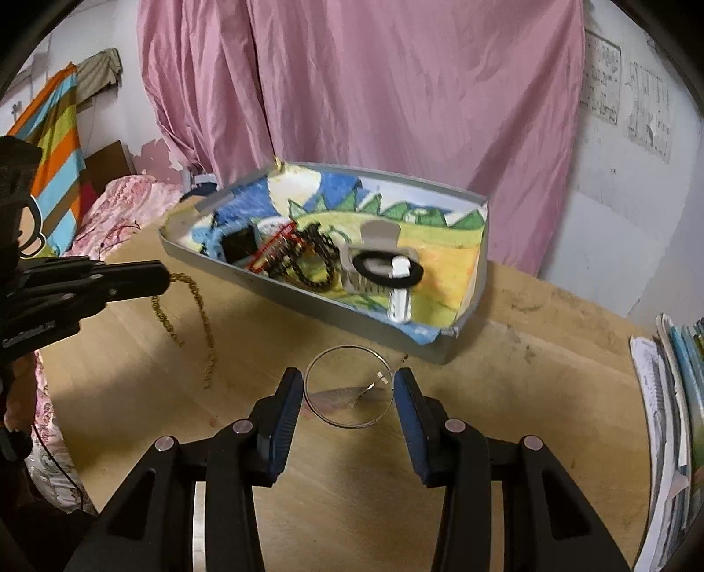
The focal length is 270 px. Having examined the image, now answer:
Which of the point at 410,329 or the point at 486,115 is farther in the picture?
the point at 486,115

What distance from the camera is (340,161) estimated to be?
82.5cm

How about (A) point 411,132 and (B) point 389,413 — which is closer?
(B) point 389,413

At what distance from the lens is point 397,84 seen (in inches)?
21.58

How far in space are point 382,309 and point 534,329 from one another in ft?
0.45

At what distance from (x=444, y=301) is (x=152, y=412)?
0.817 feet

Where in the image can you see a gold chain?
(204, 320)

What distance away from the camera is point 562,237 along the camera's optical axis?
24.70 inches

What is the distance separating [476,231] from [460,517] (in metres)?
0.28

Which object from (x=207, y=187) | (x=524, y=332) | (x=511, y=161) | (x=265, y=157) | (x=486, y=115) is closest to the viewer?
(x=524, y=332)

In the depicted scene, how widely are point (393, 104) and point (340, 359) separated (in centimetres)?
75.0

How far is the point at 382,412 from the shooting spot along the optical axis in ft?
0.52

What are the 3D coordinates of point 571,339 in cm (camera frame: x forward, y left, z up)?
(18.4, -20.4, -3.0)

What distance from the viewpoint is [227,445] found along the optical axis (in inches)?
2.65

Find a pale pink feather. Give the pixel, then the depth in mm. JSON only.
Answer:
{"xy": [340, 394], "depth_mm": 168}

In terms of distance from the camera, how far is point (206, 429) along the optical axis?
0.15 metres

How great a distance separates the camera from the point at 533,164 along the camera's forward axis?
1.665 feet

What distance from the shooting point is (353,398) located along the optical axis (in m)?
0.17

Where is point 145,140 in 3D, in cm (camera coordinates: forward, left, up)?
(135.0, 156.6, 129.0)
